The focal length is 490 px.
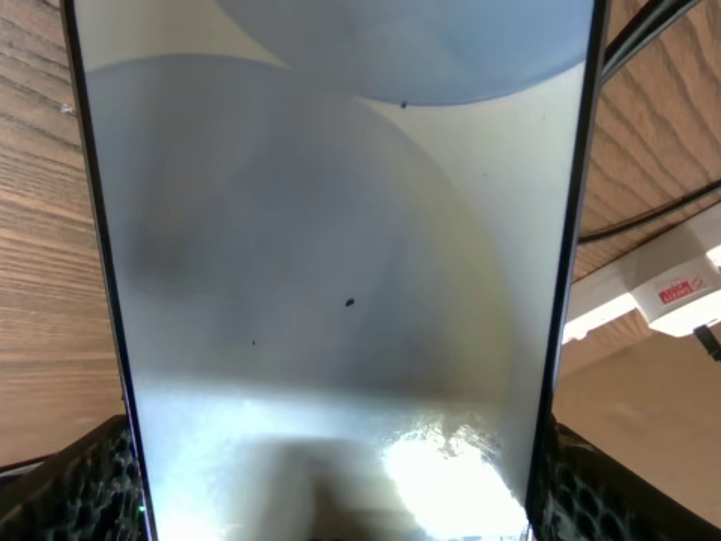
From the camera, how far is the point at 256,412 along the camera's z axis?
8.7 centimetres

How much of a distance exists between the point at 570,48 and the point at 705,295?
0.292 meters

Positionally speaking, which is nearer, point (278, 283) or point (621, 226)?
point (278, 283)

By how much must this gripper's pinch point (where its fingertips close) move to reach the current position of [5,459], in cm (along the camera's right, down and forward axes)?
(-22.7, 8.9, 21.3)

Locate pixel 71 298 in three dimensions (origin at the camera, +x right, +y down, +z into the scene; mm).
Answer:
(-110, 11, 182)

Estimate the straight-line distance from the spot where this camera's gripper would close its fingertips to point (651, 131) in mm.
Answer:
195

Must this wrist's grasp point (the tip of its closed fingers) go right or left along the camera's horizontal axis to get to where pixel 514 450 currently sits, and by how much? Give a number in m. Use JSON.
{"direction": "right", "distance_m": 0.031}

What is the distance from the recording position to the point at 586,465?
0.075m

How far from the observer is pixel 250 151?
72 millimetres

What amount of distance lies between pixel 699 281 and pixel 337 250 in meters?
0.305

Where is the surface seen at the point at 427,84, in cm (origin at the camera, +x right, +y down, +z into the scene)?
(0.9, -2.6, 6.9)

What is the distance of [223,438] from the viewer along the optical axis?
0.088 metres

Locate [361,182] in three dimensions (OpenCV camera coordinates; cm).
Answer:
(0.0, -1.3, 7.3)

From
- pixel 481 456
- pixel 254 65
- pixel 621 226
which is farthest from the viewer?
pixel 621 226

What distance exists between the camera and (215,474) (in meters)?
0.091

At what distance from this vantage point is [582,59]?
0.068 meters

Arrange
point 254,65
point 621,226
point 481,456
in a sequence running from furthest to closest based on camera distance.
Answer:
point 621,226, point 481,456, point 254,65

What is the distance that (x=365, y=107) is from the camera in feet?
0.228

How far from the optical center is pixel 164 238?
7.7cm

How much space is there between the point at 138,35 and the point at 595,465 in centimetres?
9.1

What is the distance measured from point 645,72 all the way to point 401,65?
14.9 cm

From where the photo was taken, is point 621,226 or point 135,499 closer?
point 135,499

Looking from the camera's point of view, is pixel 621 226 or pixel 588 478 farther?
pixel 621 226

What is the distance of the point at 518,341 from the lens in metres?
0.081

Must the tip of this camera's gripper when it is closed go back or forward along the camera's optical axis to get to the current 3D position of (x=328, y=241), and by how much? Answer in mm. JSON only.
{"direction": "back", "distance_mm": 19}

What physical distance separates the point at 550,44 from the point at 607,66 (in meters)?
0.114
